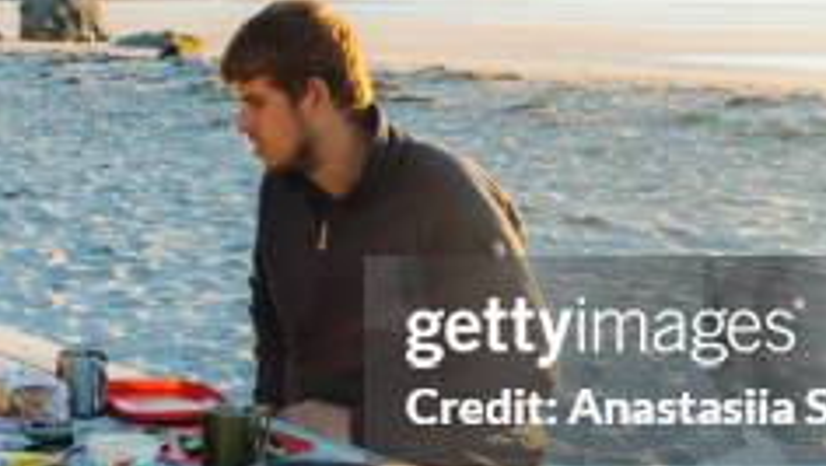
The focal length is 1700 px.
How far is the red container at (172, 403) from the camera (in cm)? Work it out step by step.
Endpoints: (105, 395), (224, 399)
Actual size ~ 26.3 cm
Size in pixels = sqrt((224 - 105)**2 + (399 - 395)**2) = 119 px
Distance = focal length * actual size / size in pixels = 1700 * 26.3 / 119 = 375.7 cm
